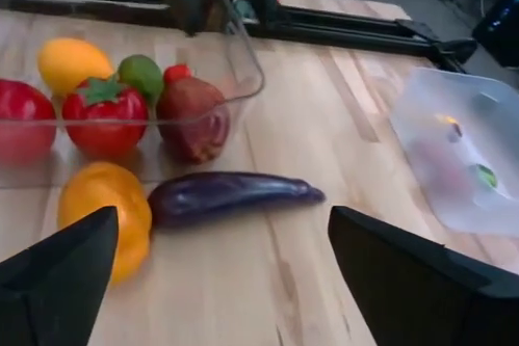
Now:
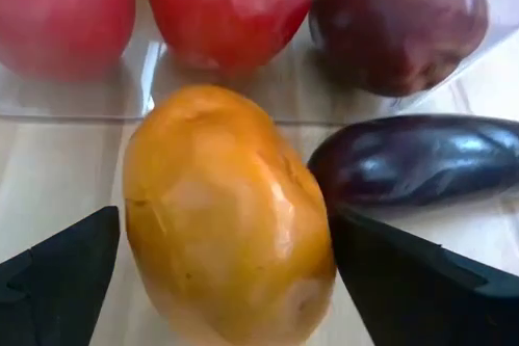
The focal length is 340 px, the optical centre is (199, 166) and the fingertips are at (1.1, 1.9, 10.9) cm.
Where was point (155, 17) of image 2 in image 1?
[68, 132]
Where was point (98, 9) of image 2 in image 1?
[36, 134]
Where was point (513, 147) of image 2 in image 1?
[243, 185]
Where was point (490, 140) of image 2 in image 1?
[231, 182]
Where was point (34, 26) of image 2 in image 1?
[4, 143]
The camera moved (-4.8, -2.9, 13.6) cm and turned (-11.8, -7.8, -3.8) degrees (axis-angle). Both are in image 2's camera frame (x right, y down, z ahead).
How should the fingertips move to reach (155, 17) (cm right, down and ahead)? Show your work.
Same point in image 1: (68, 132)
Lens distortion: small
Corrected for the turn = (68, 132) rotated by (11.8, 7.8, 3.8) degrees = (119, 54)
Disparity in y = 54 - 17 = 37 px
Pixels from centre = 54 - 166 = -112 px
Depth = (focal length * move down - pixels from centre * move ahead) / disparity = (340 * (-2.9) - (-112) * 13.6) / 37 = (-986 - (-1523.2)) / 37 = 537.2 / 37 = 14.5 cm
Right of the camera = (x - centre x) * depth / focal length = (155 - 199) * 14.5 / 340 = -1.9 cm
Down from the camera = (y - centre y) * depth / focal length = (17 - 166) * 14.5 / 340 = -6.4 cm
From the fingertips = (right, down, depth) - fingertips = (-1.9, -6.4, 14.5) - (1.1, 1.9, 10.9) = (-3.0, -8.3, 3.6) cm
Between the fingers? no
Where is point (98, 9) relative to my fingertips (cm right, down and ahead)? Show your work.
Same point in image 1: (36, 134)
Lens distortion: small
Corrected for the turn = (36, 134) rotated by (11.8, 7.8, 3.8) degrees = (89, 55)
Disparity in y = 55 - 9 = 46 px
Pixels from centre = 55 - 166 = -111 px
Depth = (focal length * move down - pixels from centre * move ahead) / disparity = (340 * (-2.9) - (-111) * 13.6) / 46 = (-986 - (-1509.6)) / 46 = 523.6 / 46 = 11.4 cm
Right of the camera = (x - centre x) * depth / focal length = (98 - 199) * 11.4 / 340 = -3.4 cm
Down from the camera = (y - centre y) * depth / focal length = (9 - 166) * 11.4 / 340 = -5.3 cm
From the fingertips = (right, down, depth) - fingertips = (-3.4, -5.3, 11.4) - (1.1, 1.9, 10.9) = (-4.5, -7.2, 0.5) cm
Between the fingers? no
